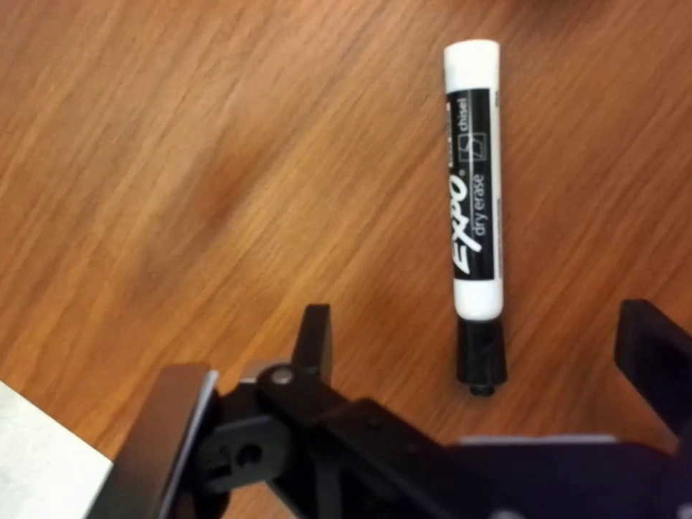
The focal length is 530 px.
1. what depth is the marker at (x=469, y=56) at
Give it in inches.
6.6 inches
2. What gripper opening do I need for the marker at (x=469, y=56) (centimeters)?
1.6 centimeters
